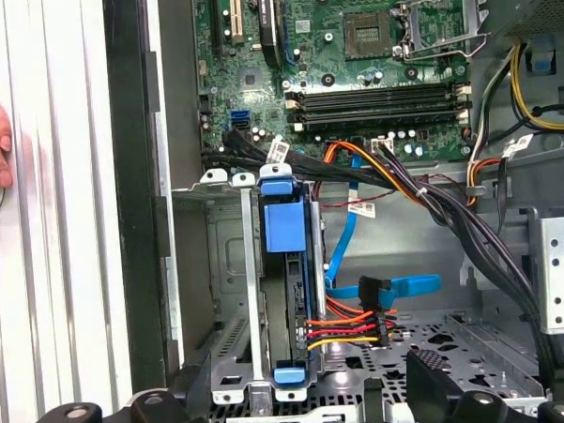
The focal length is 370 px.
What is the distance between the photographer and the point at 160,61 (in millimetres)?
197

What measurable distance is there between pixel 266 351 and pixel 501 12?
30.4 cm

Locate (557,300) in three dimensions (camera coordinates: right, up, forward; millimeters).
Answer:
(143, -46, 189)

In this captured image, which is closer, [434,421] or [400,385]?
[434,421]

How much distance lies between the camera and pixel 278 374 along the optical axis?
20.0cm

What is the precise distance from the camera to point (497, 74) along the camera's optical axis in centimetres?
32.0

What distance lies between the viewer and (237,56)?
344 mm

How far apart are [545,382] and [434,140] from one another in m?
0.205

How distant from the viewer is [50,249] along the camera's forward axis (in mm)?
376

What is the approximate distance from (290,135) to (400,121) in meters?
0.097

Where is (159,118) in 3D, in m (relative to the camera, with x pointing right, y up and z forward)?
(-0.064, 0.049, 0.196)

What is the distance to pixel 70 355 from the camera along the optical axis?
37.6cm

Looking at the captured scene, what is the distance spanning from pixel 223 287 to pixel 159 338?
16.7 cm

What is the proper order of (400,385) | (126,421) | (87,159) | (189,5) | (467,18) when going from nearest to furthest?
(126,421) < (400,385) < (467,18) < (189,5) < (87,159)

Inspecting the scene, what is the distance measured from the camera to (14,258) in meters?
0.379

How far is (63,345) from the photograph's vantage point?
376 millimetres

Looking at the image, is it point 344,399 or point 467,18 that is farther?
point 467,18
